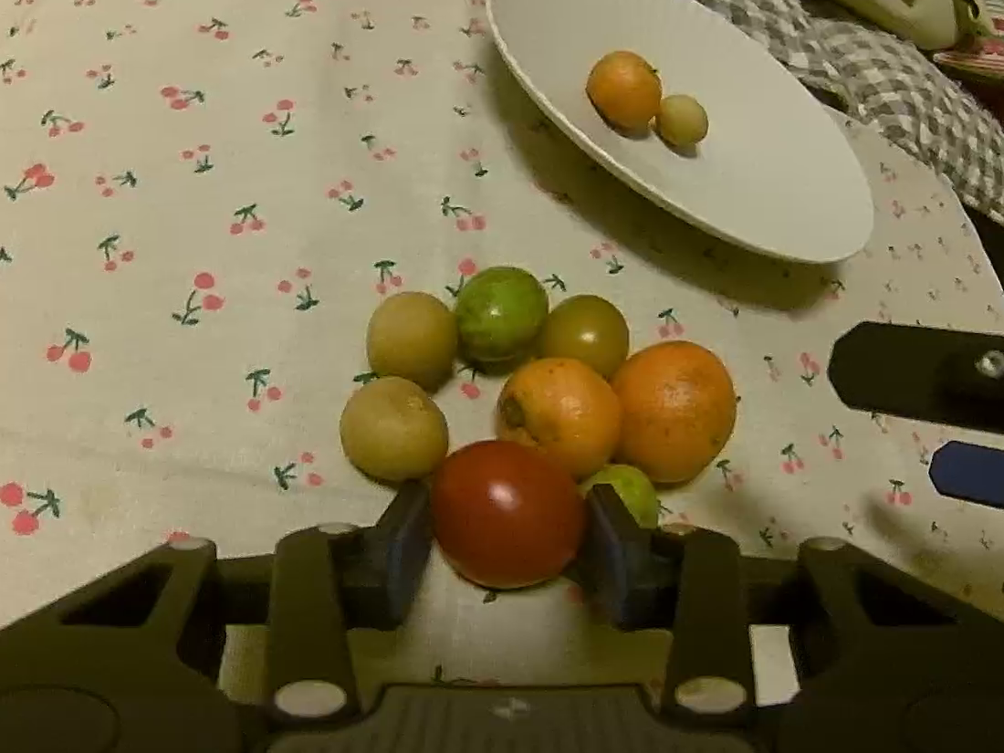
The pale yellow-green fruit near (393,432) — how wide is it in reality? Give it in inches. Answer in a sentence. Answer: The pale yellow-green fruit near (393,432) has a width of 1 in.
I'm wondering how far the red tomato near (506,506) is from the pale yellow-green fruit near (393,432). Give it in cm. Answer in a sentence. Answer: A straight line from the pale yellow-green fruit near (393,432) to the red tomato near (506,506) would be 3 cm long.
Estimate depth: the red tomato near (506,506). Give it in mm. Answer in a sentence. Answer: In camera coordinates, the red tomato near (506,506) has a depth of 148 mm.
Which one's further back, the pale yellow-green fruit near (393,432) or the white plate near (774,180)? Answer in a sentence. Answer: Depth comparison of the pale yellow-green fruit near (393,432) and the white plate near (774,180): the farther is the white plate.
